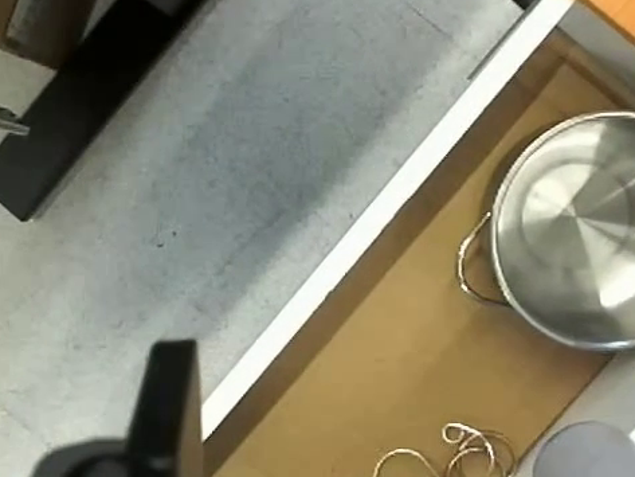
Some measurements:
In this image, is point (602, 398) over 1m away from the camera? no
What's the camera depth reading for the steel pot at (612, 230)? 0.530m
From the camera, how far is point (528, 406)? 0.556m
